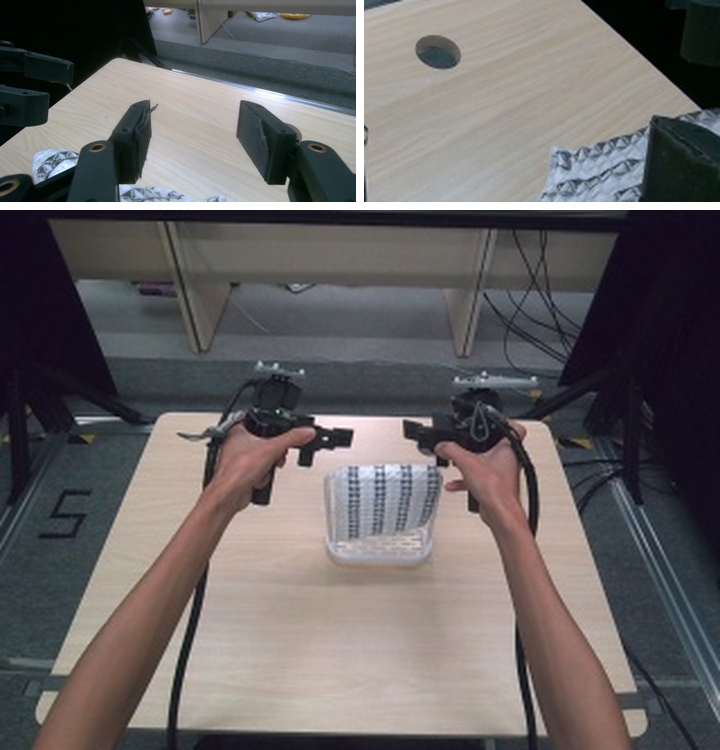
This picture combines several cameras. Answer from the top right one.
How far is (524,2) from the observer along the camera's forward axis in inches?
20.94

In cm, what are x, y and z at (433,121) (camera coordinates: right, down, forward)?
(-10.1, 1.9, 36.3)

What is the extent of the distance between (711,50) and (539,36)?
0.35 metres

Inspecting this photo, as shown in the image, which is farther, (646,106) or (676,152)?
(646,106)

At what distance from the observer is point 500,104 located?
0.41 m

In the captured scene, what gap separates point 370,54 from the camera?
0.38 meters

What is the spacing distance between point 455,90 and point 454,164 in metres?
0.09

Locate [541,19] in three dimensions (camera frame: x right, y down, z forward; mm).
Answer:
(-3, -104, 523)

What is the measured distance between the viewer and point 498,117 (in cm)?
39.6

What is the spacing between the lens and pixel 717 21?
15.1 cm

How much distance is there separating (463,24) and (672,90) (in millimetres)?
273

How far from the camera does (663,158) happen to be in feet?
0.32

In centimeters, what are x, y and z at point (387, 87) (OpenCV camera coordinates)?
(-14.6, -1.3, 36.3)

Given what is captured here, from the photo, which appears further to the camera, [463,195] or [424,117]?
[424,117]

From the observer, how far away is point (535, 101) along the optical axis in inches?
16.94

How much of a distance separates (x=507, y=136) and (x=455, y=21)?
16.0 cm

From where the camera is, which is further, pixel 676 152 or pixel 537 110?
pixel 537 110

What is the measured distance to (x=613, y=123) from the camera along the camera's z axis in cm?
45.6

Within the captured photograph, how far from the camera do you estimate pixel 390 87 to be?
14.38 inches

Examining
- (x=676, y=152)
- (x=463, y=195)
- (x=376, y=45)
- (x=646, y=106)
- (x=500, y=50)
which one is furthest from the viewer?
(x=646, y=106)

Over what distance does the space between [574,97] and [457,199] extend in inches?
7.44

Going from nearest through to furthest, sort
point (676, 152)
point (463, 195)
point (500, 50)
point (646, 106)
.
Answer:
point (676, 152) → point (463, 195) → point (500, 50) → point (646, 106)

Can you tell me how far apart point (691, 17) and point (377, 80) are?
0.29m
